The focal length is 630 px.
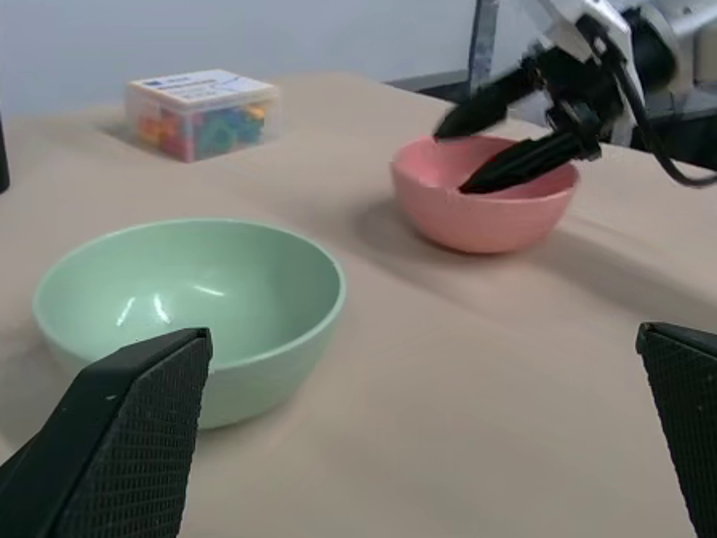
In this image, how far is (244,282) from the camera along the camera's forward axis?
0.349 meters

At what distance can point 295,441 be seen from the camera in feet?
0.900

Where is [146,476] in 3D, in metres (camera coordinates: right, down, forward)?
(-0.025, 0.025, 0.074)

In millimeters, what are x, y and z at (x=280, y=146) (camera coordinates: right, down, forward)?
(-78, -123, 647)

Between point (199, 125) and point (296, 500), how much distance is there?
419 millimetres

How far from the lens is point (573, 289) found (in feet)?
1.335

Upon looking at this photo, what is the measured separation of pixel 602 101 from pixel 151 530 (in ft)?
1.205

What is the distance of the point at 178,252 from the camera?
345mm

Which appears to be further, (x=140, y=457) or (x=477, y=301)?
(x=477, y=301)

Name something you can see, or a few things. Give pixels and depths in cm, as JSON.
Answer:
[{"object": "pink bowl", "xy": [479, 218], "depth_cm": 40.5}]

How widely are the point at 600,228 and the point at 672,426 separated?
17.01 inches

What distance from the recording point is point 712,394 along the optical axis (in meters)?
0.081

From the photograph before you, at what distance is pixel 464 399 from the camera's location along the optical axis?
30.4 cm

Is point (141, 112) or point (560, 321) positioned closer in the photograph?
point (560, 321)

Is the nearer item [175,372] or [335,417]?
[175,372]

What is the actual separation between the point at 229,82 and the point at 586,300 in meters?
0.415

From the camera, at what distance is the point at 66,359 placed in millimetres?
244

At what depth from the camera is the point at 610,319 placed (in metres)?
0.377
